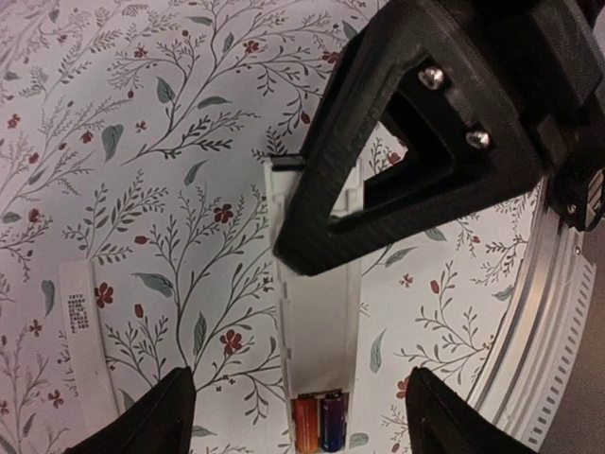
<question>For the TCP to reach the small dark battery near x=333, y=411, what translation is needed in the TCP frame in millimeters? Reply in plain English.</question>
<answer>14 mm right, 37 mm down and 14 mm forward in the hand's frame.</answer>
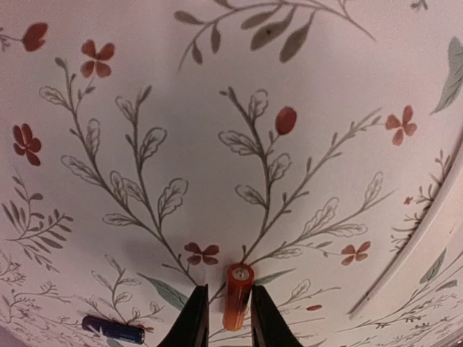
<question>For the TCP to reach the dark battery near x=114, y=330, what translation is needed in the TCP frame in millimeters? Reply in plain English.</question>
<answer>73 mm left, 57 mm down and 5 mm forward in the hand's frame.</answer>
